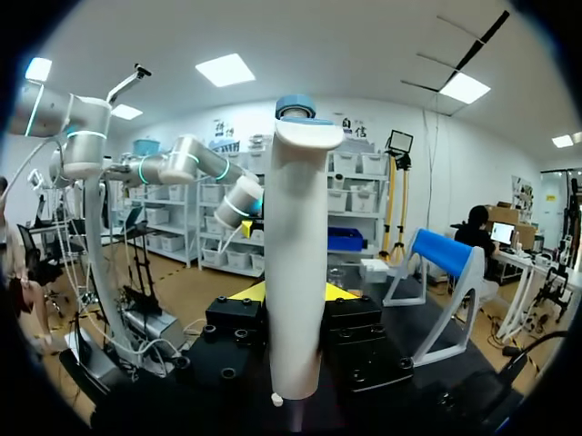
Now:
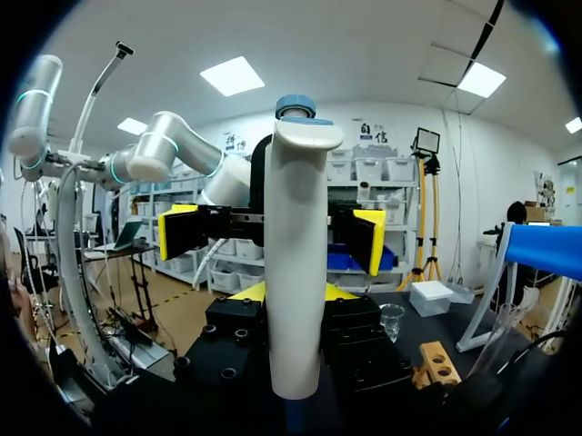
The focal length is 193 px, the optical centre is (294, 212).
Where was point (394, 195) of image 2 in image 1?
[364, 187]
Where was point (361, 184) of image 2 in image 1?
[336, 176]
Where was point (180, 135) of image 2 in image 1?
[200, 152]
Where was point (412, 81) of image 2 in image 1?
[394, 83]
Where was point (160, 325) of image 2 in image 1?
[160, 300]
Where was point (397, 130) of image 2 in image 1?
[377, 125]
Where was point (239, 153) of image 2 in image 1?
[228, 140]
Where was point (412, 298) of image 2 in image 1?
[360, 269]
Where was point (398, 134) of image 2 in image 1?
[377, 129]
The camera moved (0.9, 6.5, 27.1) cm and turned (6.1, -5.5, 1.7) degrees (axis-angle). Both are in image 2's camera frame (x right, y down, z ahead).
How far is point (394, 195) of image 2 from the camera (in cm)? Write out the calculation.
Same point in image 1: (364, 187)
Lens distortion: too large to triangulate
Estimated depth ≈ 150.2 cm
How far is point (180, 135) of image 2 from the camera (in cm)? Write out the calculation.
Same point in image 1: (200, 152)
Lens distortion: too large to triangulate
Estimated depth ≈ 43.0 cm
